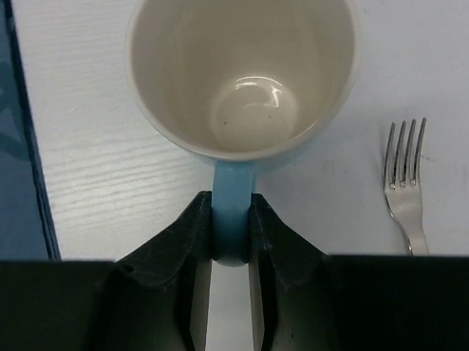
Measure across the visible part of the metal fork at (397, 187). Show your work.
Actual span ≈ 2.4 cm
Edges: (383, 187), (420, 187)
Span in pixels = 420 - 383 = 37 px
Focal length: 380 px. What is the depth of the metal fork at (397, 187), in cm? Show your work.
Depth = focal length * actual span / span in pixels = 380 * 2.4 / 37 = 24.6 cm
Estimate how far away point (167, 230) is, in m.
0.100
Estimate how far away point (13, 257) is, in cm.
21.6
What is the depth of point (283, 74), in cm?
18.2
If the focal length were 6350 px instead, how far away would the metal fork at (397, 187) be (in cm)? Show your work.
Depth = focal length * actual span / span in pixels = 6350 * 2.4 / 37 = 411.9 cm
